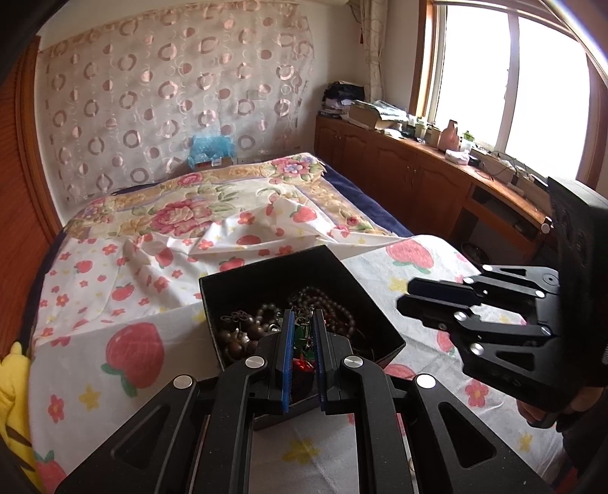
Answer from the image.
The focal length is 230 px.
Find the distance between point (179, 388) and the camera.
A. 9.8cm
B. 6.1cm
B
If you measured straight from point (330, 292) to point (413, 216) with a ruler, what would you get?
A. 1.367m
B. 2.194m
A
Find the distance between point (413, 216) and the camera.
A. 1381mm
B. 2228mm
A
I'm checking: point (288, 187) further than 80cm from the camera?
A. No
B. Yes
B
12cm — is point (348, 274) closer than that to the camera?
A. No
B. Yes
A
